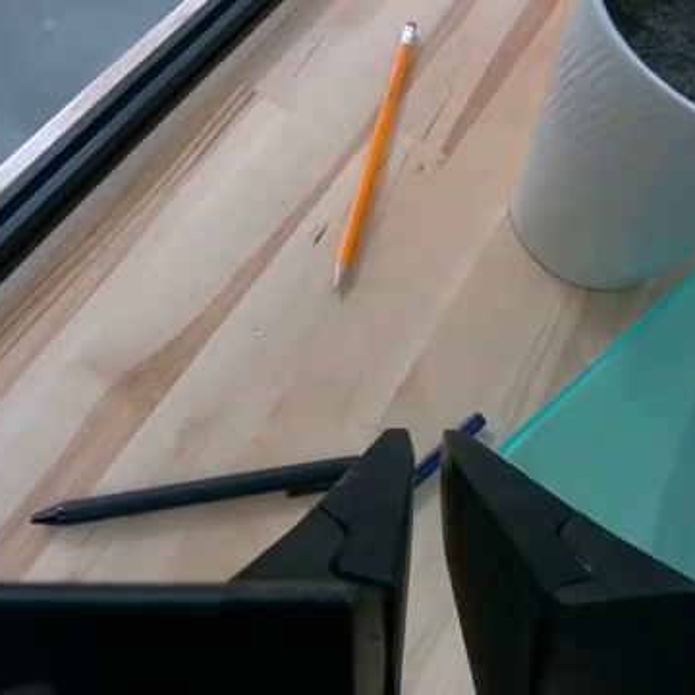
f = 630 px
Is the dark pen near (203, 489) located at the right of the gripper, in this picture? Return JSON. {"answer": false}
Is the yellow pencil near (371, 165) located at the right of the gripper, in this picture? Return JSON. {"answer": false}
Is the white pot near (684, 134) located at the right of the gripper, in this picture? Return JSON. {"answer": true}
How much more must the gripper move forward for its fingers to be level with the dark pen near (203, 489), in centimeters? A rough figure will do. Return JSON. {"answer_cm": 13}
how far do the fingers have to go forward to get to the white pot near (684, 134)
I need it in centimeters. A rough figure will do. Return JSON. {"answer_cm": 13}
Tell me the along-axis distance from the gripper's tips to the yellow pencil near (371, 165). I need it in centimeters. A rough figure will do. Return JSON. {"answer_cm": 25}
